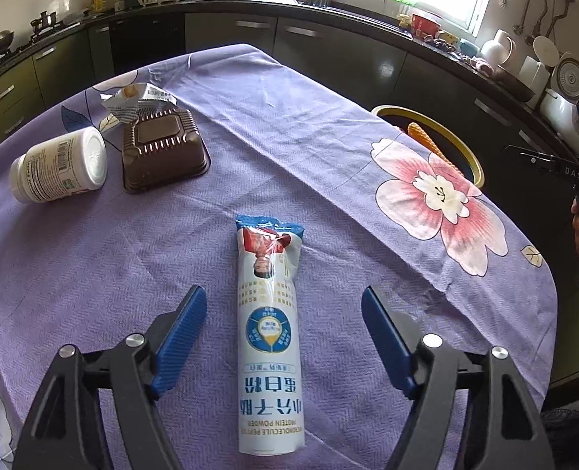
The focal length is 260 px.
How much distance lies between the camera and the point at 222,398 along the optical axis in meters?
0.095

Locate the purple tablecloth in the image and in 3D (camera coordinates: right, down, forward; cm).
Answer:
(328, 153), at (3.3, -6.9, 20.7)

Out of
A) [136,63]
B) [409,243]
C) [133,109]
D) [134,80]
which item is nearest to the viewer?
[409,243]

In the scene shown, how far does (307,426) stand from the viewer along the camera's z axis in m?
0.093

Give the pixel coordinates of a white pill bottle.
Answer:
(58, 165)

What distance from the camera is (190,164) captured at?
16.3 cm

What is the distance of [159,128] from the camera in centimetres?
15.5

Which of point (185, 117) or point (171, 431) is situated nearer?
point (171, 431)

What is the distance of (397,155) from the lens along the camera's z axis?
0.227 m

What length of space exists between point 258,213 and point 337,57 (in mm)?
702

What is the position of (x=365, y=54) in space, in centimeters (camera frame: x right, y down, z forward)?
(22.2, -51.2, 57.0)

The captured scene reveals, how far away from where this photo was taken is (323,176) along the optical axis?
187mm

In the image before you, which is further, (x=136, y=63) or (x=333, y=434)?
(x=136, y=63)

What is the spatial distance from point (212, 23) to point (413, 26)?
812 mm

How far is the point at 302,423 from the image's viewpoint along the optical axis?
77 mm

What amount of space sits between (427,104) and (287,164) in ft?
2.183

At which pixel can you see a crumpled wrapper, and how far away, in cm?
(137, 99), 17.5 cm

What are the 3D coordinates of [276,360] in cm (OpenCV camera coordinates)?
(-0.5, 4.6, 8.5)

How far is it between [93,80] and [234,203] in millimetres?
1762

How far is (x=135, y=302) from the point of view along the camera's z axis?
0.113 m

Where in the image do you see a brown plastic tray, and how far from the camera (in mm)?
(162,147), 146 mm
